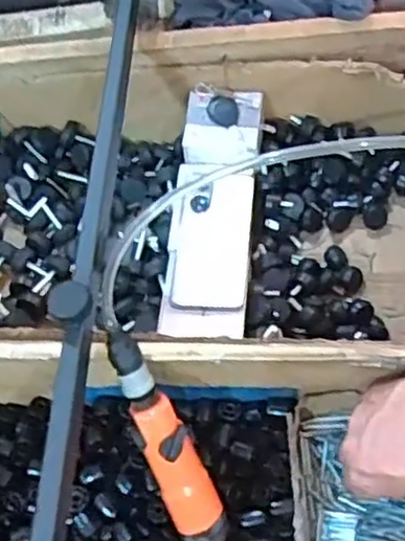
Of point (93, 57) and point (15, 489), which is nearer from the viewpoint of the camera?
point (15, 489)

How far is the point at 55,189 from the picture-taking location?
887 millimetres

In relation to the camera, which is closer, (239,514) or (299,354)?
(299,354)

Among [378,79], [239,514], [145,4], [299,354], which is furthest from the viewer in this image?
[145,4]

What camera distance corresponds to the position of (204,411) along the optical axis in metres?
0.680

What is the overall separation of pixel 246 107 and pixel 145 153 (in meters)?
0.158

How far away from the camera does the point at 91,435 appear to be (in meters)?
0.674

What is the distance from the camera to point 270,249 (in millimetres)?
791

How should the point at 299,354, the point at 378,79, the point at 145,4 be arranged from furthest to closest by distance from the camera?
1. the point at 145,4
2. the point at 378,79
3. the point at 299,354

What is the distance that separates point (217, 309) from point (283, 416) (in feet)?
0.401

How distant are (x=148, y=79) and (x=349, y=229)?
28.9cm

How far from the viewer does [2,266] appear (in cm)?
85.9

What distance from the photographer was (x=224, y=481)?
65.9 centimetres

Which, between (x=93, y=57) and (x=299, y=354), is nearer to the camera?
(x=299, y=354)

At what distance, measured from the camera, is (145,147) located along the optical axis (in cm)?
89.7

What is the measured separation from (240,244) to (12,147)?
33.1 cm

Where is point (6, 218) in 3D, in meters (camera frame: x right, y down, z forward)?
(-0.232, -0.066, 0.880)

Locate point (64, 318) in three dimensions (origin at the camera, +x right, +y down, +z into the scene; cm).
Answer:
(-10.0, 3.3, 54.3)

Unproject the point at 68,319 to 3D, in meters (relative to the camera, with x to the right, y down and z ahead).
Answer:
(-0.097, 0.034, 0.543)

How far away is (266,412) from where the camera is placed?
66.8cm

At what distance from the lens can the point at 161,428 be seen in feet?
1.925

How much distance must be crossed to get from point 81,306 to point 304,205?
1.155 ft

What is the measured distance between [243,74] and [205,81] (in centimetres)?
4.4
